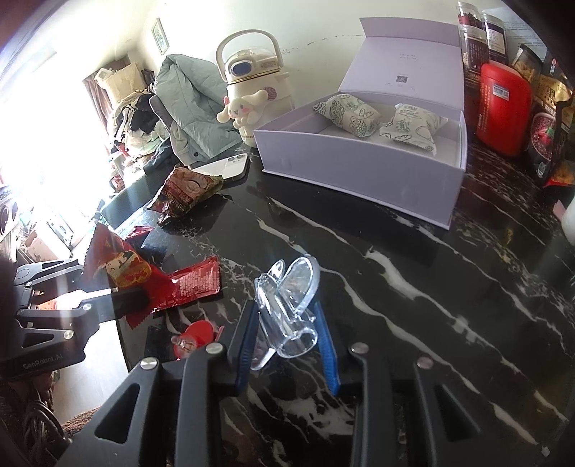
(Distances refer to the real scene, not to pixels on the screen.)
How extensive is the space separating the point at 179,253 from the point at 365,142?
20.6 cm

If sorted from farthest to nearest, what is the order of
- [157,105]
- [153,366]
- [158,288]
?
[157,105] > [158,288] > [153,366]

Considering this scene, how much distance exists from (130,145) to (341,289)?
2.33m

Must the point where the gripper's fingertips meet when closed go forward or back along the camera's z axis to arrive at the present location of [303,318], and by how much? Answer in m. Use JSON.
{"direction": "back", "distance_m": 0.018}

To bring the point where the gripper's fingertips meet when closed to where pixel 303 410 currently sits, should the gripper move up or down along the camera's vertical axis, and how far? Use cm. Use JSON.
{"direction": "down", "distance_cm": 5.6}

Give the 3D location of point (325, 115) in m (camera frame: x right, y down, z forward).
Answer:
(0.063, -0.209, 0.296)

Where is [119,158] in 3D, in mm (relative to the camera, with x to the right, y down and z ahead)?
(-2036, -1104, 1966)

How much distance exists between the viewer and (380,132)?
25.4cm

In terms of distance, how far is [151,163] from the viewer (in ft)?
2.76

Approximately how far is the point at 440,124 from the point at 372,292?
28.0 centimetres

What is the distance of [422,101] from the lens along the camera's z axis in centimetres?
23.7

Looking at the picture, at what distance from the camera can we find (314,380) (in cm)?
11.2

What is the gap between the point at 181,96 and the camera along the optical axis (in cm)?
60.9

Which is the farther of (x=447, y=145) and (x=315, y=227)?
(x=447, y=145)

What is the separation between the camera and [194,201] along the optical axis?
247 mm

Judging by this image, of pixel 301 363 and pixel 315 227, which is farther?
pixel 315 227

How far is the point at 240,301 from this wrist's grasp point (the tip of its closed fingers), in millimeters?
46

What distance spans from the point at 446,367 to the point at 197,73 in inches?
40.86

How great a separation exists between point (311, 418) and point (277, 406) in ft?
0.07

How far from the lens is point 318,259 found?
168 millimetres

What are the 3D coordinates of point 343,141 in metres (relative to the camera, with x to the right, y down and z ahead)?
(0.050, -0.092, 0.169)

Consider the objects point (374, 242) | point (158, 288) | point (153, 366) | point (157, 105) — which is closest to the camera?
point (153, 366)

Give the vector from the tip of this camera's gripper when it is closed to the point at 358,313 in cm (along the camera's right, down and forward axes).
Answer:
(4.6, 0.6, 0.4)

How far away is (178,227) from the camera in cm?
24.3

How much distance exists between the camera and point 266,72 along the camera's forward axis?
0.23 meters

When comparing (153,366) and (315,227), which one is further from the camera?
(315,227)

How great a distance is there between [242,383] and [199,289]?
11.4 cm
